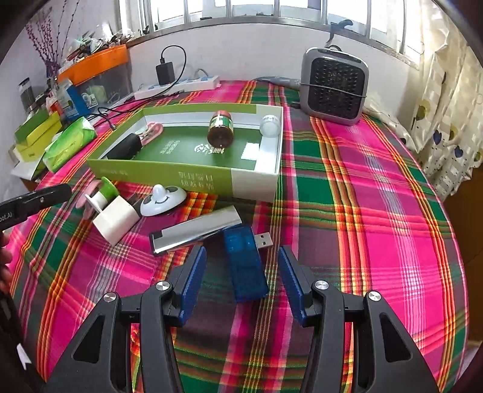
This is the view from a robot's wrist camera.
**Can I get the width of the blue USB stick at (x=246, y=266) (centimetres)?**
2.2cm

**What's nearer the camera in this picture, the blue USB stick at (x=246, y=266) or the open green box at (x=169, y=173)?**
The blue USB stick

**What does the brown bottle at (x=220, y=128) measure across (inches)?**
1.1in

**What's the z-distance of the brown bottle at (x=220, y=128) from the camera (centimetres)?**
20.3cm

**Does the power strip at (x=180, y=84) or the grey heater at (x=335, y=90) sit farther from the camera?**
The power strip

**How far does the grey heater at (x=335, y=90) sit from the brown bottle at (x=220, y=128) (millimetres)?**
205mm

